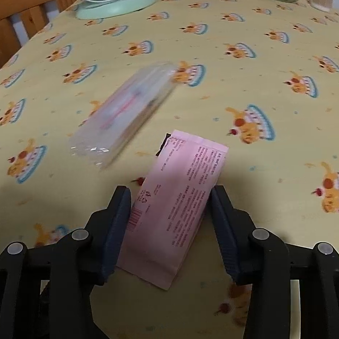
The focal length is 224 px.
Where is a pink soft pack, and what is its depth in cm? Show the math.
Position in the image: (182, 188)
Opposite edges: (137, 194), (200, 220)
Size in pixels = sqrt((200 - 137)^2 + (220 - 194)^2) = 68 px
Actual size: about 3.7 cm
Depth = focal length * actual size / size in pixels = 224 * 3.7 / 68 = 12.2 cm
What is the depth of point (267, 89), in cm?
18.5
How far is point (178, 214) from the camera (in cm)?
11.3
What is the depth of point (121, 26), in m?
0.305
